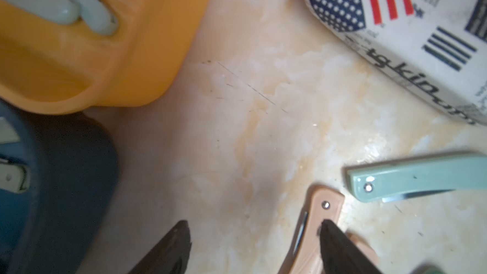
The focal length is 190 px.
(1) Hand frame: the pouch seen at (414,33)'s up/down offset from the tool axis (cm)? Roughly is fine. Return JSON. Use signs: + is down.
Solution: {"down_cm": -8}
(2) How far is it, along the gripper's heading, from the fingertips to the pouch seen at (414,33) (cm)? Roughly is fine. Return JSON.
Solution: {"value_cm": 5}
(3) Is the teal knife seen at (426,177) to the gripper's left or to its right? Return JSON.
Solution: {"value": "right"}
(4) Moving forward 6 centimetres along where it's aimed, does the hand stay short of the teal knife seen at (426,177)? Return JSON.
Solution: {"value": false}
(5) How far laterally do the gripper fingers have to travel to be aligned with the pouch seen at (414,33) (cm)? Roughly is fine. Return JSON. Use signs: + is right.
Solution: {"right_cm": 9}
